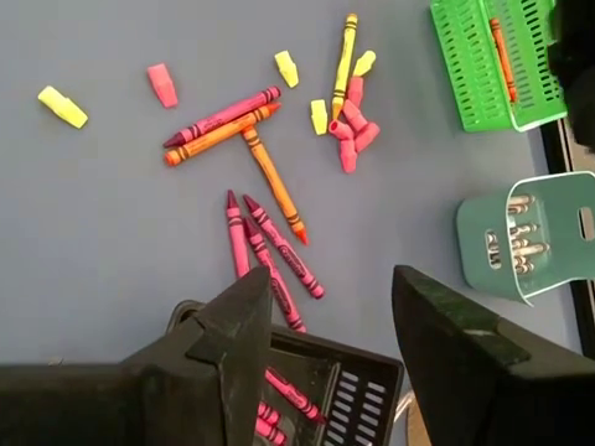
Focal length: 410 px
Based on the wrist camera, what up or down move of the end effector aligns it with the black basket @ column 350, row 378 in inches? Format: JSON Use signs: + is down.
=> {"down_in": 5.6}
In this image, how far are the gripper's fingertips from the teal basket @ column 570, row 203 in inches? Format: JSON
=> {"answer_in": 15.8}
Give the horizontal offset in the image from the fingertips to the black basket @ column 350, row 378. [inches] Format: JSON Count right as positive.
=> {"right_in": 1.1}
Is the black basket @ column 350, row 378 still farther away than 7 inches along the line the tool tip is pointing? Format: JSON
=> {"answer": false}
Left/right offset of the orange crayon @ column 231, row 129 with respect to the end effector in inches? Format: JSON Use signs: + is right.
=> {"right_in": -2.1}
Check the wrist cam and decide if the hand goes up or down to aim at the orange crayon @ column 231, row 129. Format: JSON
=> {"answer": "up"}
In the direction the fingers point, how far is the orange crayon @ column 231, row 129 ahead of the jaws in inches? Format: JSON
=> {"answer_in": 6.9}
